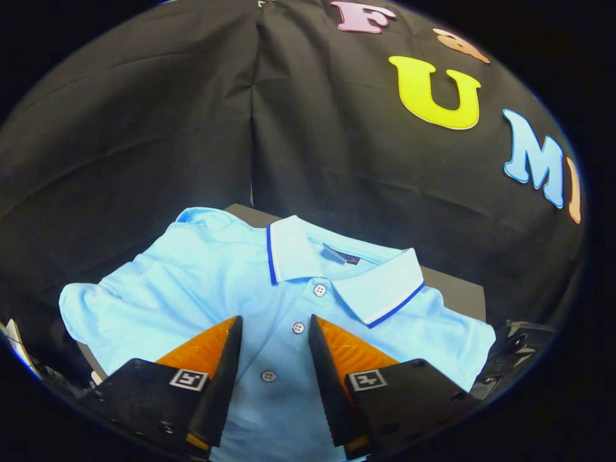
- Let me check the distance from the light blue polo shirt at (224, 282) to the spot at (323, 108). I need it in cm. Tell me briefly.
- The light blue polo shirt at (224, 282) and the spot at (323, 108) are 67.5 cm apart.
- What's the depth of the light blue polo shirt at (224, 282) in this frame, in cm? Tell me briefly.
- The light blue polo shirt at (224, 282) appears at a camera distance of 16.8 cm.
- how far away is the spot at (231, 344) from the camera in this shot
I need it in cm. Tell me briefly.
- Along the camera's viewing axis, the spot at (231, 344) is 9.4 cm out.
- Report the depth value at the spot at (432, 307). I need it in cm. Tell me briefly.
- From the lens, the spot at (432, 307) is about 15.4 cm away.
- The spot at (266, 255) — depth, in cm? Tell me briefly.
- The depth of the spot at (266, 255) is 20.2 cm.
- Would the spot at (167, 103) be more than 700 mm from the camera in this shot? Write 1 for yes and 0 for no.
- 0
